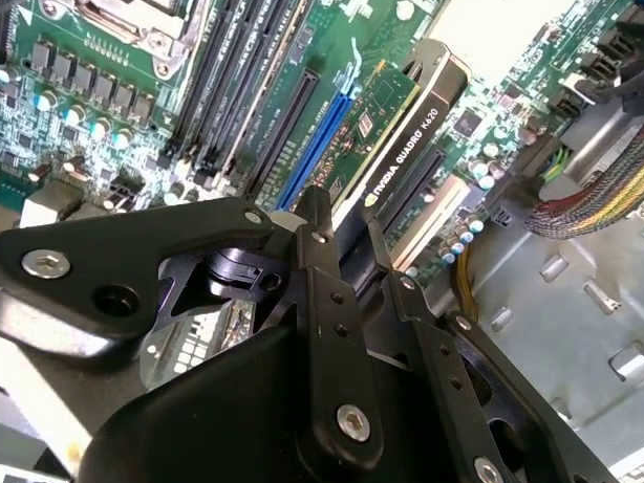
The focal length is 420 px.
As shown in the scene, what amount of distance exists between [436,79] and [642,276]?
119 mm

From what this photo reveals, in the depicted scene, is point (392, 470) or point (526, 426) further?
point (526, 426)

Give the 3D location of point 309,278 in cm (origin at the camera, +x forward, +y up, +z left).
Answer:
(9.4, -0.8, 0.3)

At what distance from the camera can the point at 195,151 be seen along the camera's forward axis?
0.746 feet

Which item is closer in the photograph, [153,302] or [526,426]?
[153,302]

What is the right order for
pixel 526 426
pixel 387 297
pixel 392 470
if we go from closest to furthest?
1. pixel 392 470
2. pixel 526 426
3. pixel 387 297

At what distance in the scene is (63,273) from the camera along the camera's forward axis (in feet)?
0.213

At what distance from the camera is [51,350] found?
6.1cm

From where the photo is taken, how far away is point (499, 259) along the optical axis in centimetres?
24.2

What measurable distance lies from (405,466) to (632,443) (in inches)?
4.93

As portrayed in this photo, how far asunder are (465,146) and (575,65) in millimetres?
65

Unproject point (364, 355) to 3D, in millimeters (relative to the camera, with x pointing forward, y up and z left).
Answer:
(79, -22, -8)

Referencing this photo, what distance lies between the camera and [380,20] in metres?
0.198

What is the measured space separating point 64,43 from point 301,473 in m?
0.231

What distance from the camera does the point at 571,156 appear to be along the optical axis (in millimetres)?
221

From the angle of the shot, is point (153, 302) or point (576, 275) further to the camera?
point (576, 275)

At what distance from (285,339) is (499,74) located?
18.9 centimetres

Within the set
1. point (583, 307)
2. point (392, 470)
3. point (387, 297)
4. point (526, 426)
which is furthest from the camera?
point (583, 307)

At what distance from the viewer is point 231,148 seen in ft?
0.754

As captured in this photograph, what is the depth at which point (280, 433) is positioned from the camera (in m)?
0.064

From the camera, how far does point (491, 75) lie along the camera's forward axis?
20.8 centimetres

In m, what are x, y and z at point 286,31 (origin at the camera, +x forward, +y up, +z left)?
(0.200, 0.102, 0.017)

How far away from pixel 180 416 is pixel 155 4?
7.84 inches
